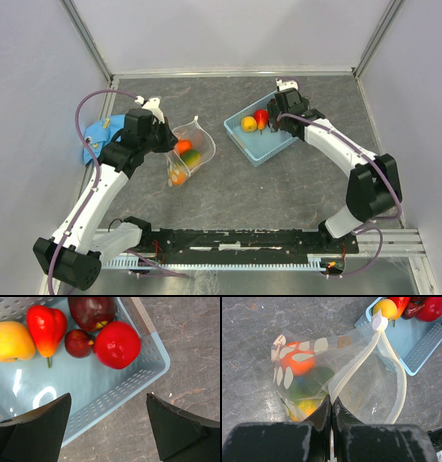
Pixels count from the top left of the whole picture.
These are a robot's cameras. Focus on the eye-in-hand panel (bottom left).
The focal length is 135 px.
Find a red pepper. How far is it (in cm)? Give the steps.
Location: (46, 324)
Endpoints: (33, 340), (67, 325)
Apparent size = √((67 − 33)² + (340 − 325)²) = 37 px
True size ≈ 5.6 cm
Depth = focal length × true size ÷ apparent size = 135 × 5.6 ÷ 37 = 20.4 cm
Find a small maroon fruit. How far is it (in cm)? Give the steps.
Location: (77, 343)
Endpoints: (64, 340), (92, 347)
Apparent size = √((92 − 64)² + (347 − 340)²) = 29 px
True size ≈ 4.9 cm
Depth = focal length × true size ÷ apparent size = 135 × 4.9 ÷ 29 = 22.8 cm
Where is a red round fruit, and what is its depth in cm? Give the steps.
Location: (117, 344)
Endpoints: (100, 362), (133, 328)
Apparent size = √((133 − 100)² + (362 − 328)²) = 47 px
True size ≈ 7.5 cm
Depth = focal length × true size ÷ apparent size = 135 × 7.5 ÷ 47 = 21.5 cm
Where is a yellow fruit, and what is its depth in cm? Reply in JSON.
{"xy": [13, 342], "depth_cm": 18.7}
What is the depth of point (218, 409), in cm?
35.6
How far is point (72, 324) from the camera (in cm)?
25.2
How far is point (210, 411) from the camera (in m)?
0.350
